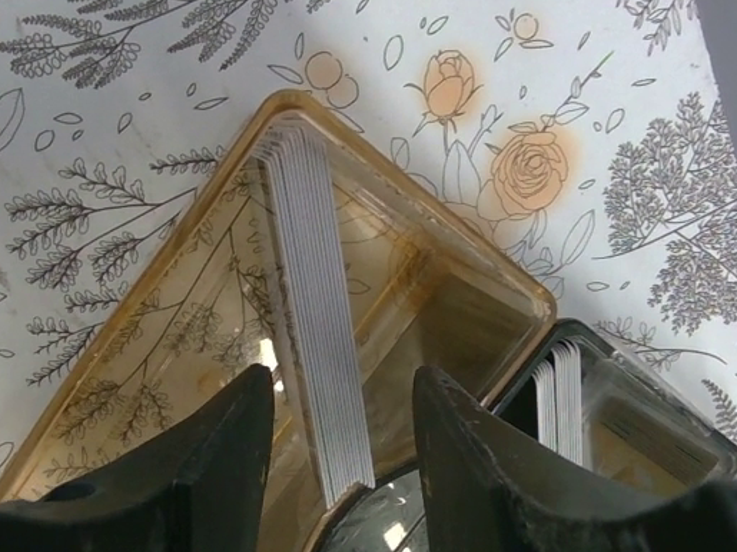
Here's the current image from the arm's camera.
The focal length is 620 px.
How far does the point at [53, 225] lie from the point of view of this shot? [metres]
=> around 0.168 m
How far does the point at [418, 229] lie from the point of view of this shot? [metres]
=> around 0.197 m
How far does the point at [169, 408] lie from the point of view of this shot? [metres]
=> around 0.191 m
